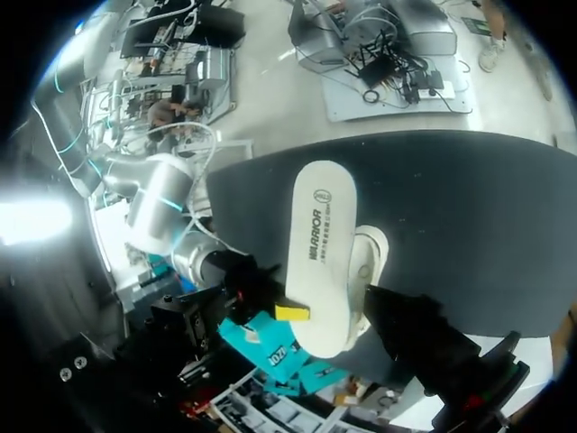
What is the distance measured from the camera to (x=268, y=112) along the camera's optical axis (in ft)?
4.201

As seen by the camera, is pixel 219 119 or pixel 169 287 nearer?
pixel 169 287

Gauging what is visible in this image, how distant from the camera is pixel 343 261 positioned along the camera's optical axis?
0.551 ft

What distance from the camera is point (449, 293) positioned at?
23.7 centimetres

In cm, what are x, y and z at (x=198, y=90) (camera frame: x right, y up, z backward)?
(-107.4, 148.4, -157.1)

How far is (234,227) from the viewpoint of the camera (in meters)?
0.611

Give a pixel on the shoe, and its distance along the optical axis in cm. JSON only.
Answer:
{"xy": [371, 262], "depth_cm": 28.4}

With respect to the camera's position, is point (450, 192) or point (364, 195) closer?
point (450, 192)

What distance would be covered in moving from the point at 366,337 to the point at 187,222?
0.488m

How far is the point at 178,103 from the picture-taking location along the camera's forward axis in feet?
5.396

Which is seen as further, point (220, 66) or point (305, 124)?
point (220, 66)

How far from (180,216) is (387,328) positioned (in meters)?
0.348

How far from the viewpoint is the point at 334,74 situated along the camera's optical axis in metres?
0.809

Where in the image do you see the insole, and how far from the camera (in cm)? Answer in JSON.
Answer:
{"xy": [320, 253], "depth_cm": 18.0}

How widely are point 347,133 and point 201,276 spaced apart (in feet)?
3.318

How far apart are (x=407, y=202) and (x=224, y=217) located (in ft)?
1.880

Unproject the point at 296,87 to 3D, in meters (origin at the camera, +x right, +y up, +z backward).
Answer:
(0.015, 0.915, -1.057)

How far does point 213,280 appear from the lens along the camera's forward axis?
25.4cm

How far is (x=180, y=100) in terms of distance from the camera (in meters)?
1.608
